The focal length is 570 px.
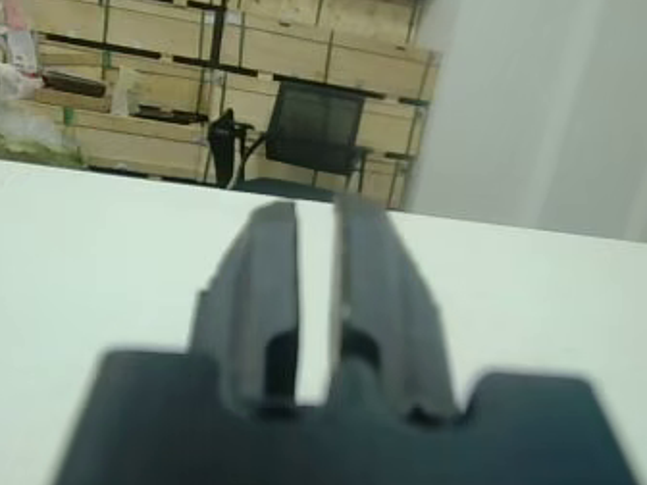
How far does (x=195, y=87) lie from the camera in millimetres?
2895

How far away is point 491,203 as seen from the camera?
2.82 m

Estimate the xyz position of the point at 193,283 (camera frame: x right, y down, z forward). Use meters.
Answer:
(-0.089, 0.028, 0.386)

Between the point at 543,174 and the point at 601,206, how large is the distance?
0.30m

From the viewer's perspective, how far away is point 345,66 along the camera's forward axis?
2.81 meters

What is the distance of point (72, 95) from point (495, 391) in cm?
304.3

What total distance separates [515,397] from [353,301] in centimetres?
2.6

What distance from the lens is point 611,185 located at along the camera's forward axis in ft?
8.84

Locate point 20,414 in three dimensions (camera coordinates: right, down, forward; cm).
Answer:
(-12.0, 6.8, 22.0)

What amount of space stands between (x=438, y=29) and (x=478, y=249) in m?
2.36

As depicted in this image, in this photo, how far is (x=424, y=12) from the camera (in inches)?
113.30

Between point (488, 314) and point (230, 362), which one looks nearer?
point (230, 362)

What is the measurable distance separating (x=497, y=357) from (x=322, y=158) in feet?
7.55

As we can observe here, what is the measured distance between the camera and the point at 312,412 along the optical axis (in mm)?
57

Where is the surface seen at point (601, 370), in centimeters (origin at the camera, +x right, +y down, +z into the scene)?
(17.6, 8.1, 36.2)

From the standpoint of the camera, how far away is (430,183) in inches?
110.57

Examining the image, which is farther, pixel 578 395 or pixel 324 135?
pixel 324 135

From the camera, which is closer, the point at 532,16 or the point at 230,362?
the point at 230,362

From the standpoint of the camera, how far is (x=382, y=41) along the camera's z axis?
112.44 inches

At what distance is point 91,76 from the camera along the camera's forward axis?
281.1 centimetres

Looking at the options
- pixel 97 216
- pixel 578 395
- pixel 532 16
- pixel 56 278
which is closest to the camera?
pixel 578 395

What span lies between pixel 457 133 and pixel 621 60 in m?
0.75

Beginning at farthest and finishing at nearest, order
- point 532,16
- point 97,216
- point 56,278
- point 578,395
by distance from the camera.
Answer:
1. point 532,16
2. point 97,216
3. point 56,278
4. point 578,395
